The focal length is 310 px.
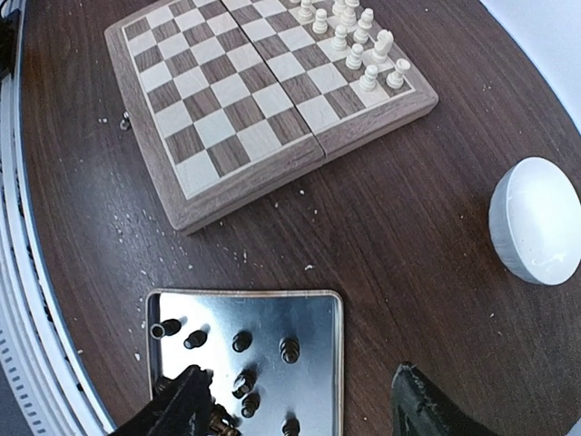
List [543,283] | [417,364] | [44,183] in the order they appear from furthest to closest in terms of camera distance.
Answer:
[44,183] > [417,364] > [543,283]

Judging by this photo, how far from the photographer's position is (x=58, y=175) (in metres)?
0.271

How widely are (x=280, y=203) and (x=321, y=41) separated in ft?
0.578

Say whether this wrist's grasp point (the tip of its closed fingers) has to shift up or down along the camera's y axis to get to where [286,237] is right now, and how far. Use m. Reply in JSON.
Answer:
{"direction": "up", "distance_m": 0.036}

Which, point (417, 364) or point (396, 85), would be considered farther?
point (396, 85)

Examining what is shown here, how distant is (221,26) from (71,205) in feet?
0.820

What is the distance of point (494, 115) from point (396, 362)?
11.88 inches

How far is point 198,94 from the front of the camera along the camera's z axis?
26.7 centimetres

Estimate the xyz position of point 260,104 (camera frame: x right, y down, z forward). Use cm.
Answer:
(-3.1, -10.1, 26.6)

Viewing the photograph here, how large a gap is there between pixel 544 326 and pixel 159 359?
0.407 metres

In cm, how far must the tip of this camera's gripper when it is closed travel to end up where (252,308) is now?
16.6

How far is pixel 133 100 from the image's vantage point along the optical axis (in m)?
0.265

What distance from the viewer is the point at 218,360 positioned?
0.791 ft

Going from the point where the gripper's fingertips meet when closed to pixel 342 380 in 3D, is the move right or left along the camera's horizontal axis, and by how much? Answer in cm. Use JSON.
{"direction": "right", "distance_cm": 3.9}

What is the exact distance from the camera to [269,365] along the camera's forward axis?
24.2 centimetres

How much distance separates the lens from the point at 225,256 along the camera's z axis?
262 millimetres

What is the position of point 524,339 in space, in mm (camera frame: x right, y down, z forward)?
(250, 135, 253)

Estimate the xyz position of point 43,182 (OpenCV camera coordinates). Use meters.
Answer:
(-0.287, -0.038, 0.269)

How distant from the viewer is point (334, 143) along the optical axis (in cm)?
26.0

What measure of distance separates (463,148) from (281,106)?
7.79 inches

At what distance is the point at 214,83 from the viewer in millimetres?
270

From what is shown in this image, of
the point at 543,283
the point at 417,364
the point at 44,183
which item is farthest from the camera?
the point at 44,183

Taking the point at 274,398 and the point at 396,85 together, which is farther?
the point at 396,85

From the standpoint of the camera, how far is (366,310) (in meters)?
0.257

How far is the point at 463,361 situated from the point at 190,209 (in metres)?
0.292

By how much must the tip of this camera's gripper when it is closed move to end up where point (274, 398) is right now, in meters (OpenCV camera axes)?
(-0.019, 0.104, 0.144)

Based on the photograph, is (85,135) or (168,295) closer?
(168,295)
